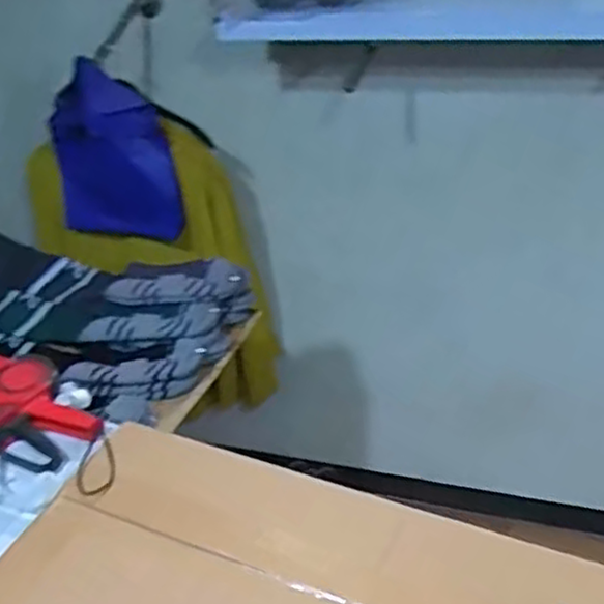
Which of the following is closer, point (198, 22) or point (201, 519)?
point (201, 519)

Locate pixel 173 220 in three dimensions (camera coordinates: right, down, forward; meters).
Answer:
(-0.274, -0.169, 1.673)

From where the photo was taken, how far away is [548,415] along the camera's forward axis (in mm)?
1827

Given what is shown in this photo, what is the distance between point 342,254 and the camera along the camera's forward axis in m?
1.866

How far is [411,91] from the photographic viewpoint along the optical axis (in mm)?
1669

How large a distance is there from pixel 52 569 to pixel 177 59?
4.217ft

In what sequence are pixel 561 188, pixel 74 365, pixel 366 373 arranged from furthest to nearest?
pixel 366 373, pixel 561 188, pixel 74 365

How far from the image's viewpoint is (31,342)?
124.0 cm

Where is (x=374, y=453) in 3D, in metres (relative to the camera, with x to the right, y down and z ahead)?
(0.188, 0.393, 1.963)

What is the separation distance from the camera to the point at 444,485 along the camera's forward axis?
192.5 cm

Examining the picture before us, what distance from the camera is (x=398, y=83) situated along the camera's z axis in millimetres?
1661

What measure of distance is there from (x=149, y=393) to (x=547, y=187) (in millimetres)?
1039

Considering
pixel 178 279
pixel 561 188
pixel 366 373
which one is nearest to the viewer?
pixel 178 279

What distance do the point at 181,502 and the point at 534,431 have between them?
126.7 cm

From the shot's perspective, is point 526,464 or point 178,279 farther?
point 526,464

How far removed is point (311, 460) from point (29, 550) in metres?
1.248

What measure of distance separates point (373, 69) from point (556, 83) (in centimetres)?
36.6

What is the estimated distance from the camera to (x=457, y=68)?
1630mm

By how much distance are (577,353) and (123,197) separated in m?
1.072

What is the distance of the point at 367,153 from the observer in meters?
1.751

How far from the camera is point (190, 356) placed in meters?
1.139

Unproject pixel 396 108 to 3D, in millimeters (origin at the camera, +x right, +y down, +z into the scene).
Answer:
(197, -400, 1692)

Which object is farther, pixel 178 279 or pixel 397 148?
pixel 397 148
